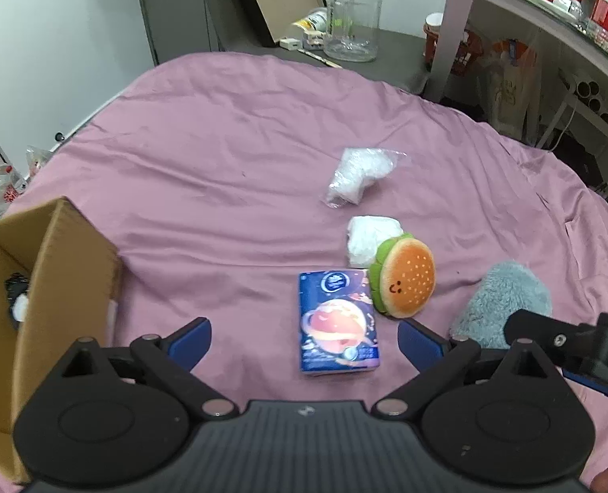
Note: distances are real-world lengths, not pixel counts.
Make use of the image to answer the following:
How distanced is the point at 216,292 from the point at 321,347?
93mm

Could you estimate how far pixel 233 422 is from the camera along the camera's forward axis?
2.12 inches

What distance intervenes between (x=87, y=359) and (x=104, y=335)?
14.0 cm

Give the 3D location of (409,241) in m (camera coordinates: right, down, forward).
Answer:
(0.073, -0.004, 0.197)

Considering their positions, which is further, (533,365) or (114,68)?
(114,68)

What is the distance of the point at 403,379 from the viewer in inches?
7.48

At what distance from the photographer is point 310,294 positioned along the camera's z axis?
203mm

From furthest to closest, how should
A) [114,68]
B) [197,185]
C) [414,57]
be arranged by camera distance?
1. [114,68]
2. [414,57]
3. [197,185]

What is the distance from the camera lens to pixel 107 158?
325 mm

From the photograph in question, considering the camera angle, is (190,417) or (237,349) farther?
(237,349)

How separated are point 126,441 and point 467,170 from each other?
14.17 inches

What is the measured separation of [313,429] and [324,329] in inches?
5.43

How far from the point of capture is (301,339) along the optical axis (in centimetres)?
18.9

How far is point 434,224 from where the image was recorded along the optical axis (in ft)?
0.869

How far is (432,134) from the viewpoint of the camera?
32.5cm

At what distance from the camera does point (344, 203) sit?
0.281 meters

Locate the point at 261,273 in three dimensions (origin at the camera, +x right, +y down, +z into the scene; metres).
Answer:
(-0.034, 0.021, 0.231)
